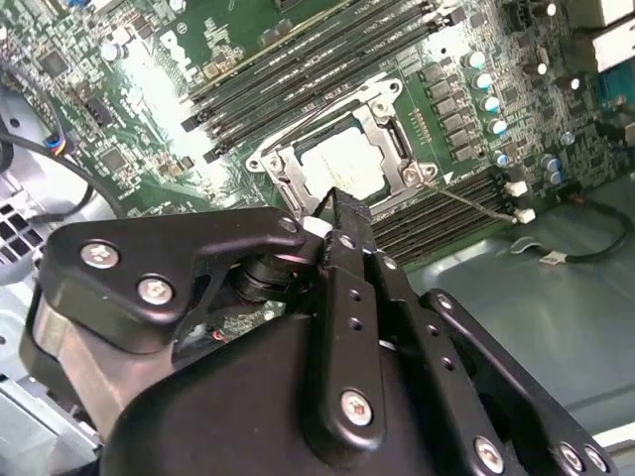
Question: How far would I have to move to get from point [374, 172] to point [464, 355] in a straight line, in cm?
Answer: Just about 14.9 cm.

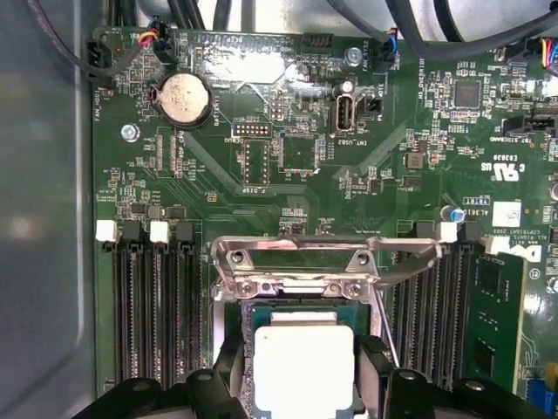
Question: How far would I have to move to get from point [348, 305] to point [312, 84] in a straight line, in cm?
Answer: Just about 9.9 cm.

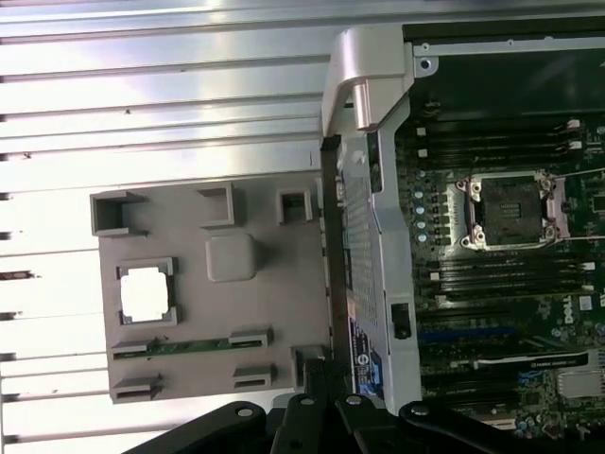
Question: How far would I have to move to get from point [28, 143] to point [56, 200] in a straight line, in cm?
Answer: Just about 6.6 cm.

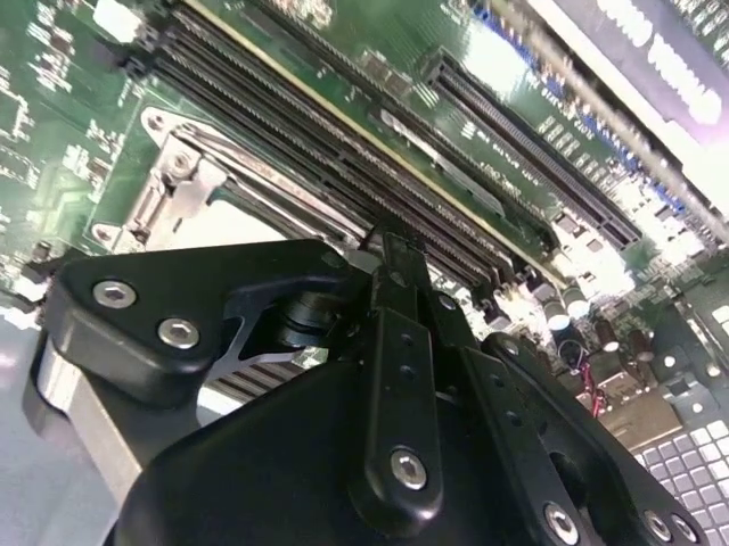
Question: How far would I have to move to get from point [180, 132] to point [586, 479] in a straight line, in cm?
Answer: Just about 14.7 cm.

